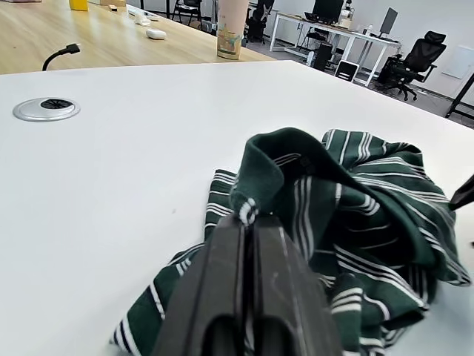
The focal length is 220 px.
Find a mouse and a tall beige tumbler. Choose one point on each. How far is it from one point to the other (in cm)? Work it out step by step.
Mouse: at (155, 33), depth ≈ 56.0 cm
Tall beige tumbler: at (232, 40), depth ≈ 57.6 cm
Difference in the image plane ≈ 19.2 cm
Depth difference = 57.6 − 56.0 = 1.6 cm
Straight-line distance = √(difference in the image plane² + depth difference²) = √(19.2² + 1.6²) = 19.3 cm
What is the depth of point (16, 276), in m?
0.117
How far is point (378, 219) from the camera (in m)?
0.133
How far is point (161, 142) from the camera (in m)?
0.234
